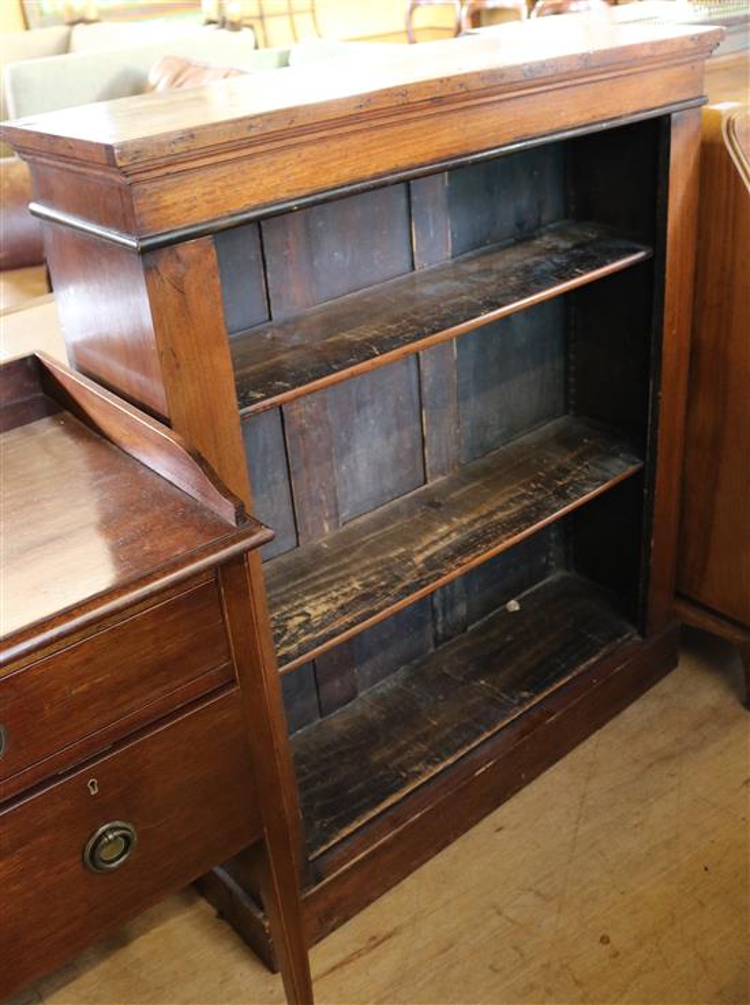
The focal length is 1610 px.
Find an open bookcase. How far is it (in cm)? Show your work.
Position in the image: (449, 452)
Edge pixels: (323, 872), (514, 152)
Size in pixels = √((514 - 323)² + (872 - 152)²) = 745 px
True size ≈ 111.9 cm
Depth = focal length × true size / size in pixels = 1610 × 111.9 / 745 = 241.8 cm
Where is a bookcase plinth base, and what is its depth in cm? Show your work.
Position in the image: (446, 801)
Edge pixels: (242, 936), (675, 649)
Size in pixels = √((675 - 242)² + (936 - 649)²) = 519 px
True size ≈ 76.6 cm
Depth = focal length × true size / size in pixels = 1610 × 76.6 / 519 = 237.6 cm
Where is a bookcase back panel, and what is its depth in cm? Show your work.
Position in the image: (449, 378)
Edge pixels: (289, 717), (559, 141)
Size in pixels = √((559 - 289)² + (717 - 141)²) = 636 px
True size ≈ 96.2 cm
Depth = focal length × true size / size in pixels = 1610 × 96.2 / 636 = 243.5 cm
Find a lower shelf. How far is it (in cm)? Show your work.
Position in the image: (447, 705)
Edge pixels: (303, 803), (608, 596)
Size in pixels = √((608 - 303)² + (803 - 596)²) = 369 px
True size ≈ 57.3 cm
Depth = focal length × true size / size in pixels = 1610 × 57.3 / 369 = 250.0 cm
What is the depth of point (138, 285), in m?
1.849
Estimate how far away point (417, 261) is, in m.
2.341
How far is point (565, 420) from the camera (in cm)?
266.1
